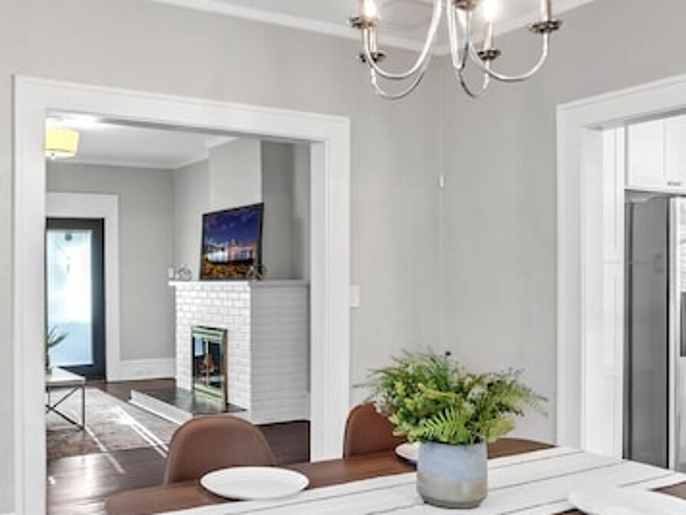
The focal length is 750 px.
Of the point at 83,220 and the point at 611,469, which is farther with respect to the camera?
the point at 83,220

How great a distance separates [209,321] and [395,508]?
5399mm

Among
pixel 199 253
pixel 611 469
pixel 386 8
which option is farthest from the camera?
pixel 199 253

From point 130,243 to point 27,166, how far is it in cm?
577

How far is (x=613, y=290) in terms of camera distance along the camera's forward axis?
13.3 feet

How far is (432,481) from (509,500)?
23 cm

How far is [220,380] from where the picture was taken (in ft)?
22.2

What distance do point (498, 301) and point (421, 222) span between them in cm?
60

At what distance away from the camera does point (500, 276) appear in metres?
4.06

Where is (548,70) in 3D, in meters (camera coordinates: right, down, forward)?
(0.98, -0.91, 3.85)

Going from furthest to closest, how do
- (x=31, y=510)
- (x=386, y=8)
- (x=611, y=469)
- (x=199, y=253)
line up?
1. (x=199, y=253)
2. (x=386, y=8)
3. (x=31, y=510)
4. (x=611, y=469)

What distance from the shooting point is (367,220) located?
4069mm

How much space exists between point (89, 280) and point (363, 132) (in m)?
5.52

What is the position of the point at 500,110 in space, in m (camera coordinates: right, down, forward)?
(0.80, -0.76, 4.07)

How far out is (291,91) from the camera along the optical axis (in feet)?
12.5

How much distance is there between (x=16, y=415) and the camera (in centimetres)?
299

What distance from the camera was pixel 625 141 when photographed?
4383 millimetres

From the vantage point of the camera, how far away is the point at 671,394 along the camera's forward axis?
429cm

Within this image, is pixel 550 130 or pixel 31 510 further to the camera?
pixel 550 130

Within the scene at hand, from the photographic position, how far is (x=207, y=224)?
753 cm

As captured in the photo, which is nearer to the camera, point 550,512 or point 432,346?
point 550,512

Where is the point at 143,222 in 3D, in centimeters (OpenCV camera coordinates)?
(-239, -42, 878)

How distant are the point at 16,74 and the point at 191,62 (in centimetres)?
82
